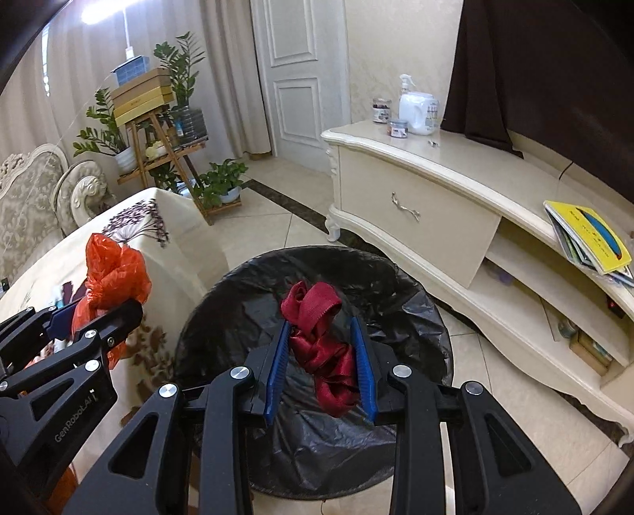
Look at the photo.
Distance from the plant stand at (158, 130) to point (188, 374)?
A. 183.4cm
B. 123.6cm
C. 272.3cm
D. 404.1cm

B. 123.6cm

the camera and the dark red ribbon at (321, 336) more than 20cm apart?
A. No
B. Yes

A. No

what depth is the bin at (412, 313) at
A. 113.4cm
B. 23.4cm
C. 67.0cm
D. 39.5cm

B. 23.4cm

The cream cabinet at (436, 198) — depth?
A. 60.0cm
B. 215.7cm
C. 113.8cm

A. 60.0cm

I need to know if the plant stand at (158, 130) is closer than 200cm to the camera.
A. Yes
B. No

A. Yes

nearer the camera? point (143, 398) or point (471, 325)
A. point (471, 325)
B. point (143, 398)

B. point (143, 398)

